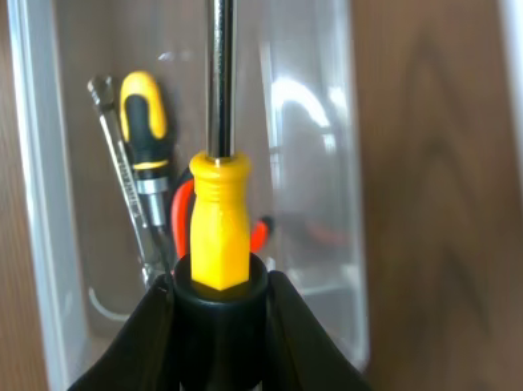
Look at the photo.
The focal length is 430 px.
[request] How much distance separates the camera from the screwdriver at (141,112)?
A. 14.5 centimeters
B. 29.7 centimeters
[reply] B.
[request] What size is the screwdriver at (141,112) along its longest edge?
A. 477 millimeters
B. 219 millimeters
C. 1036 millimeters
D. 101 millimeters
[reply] D.
